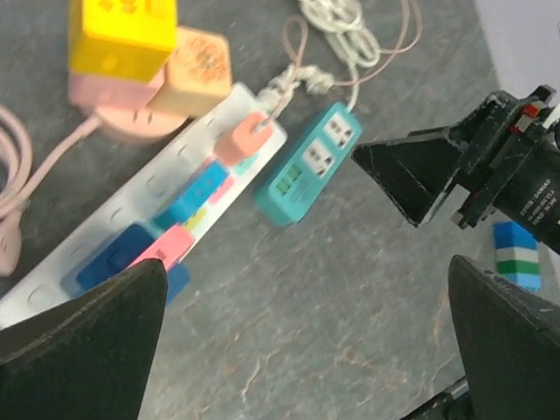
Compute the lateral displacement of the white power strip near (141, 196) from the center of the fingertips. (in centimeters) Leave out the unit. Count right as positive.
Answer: -14.0
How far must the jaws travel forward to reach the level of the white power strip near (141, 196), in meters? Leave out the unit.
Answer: 0.187
